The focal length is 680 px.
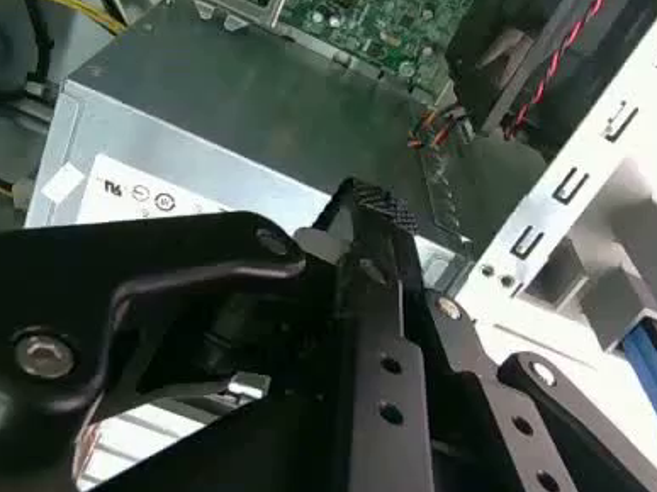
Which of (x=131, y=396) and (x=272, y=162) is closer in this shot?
(x=131, y=396)

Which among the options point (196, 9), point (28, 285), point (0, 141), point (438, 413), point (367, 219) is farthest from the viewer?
point (0, 141)

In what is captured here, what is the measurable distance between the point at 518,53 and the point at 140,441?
1.347 feet

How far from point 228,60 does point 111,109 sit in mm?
84

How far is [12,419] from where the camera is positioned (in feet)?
0.212

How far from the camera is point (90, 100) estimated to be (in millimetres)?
204

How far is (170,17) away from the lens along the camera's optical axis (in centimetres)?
28.5

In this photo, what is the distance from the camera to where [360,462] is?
0.237ft

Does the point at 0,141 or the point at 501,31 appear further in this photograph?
the point at 0,141

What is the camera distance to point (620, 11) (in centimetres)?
18.2

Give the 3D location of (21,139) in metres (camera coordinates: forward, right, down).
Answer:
(0.344, -0.157, -0.054)

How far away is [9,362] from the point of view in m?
0.067

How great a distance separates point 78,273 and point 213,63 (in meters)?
0.196

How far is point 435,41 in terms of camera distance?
0.330 metres

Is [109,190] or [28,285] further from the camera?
[109,190]

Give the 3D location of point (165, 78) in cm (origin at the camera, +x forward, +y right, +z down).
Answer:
(23.3, -5.6, -5.8)

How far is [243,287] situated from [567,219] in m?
0.131

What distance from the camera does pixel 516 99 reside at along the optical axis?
0.657 feet

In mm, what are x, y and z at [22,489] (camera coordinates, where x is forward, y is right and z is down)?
(67, -31, 25)

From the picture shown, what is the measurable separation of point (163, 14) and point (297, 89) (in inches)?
2.55

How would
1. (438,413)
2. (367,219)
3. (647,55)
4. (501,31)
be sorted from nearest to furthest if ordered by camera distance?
1. (438,413)
2. (367,219)
3. (647,55)
4. (501,31)

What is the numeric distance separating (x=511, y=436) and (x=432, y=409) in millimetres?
20

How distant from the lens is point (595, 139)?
0.618 feet
